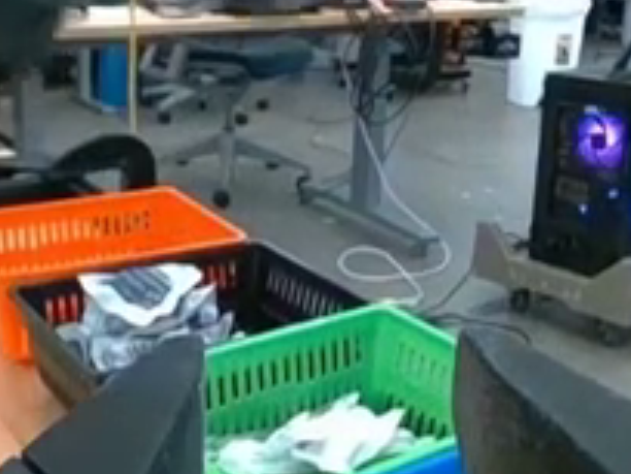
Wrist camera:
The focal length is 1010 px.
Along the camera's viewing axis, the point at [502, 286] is 2.61 m out.
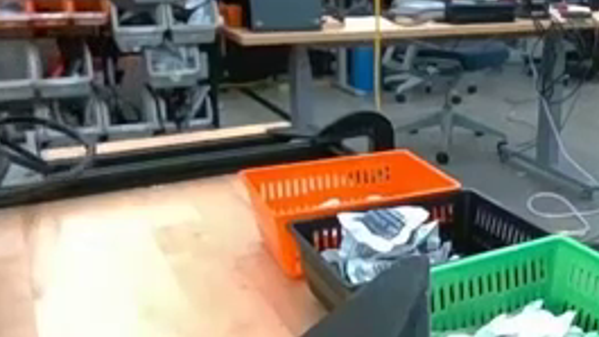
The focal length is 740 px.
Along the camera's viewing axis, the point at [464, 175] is 2.92 m out.
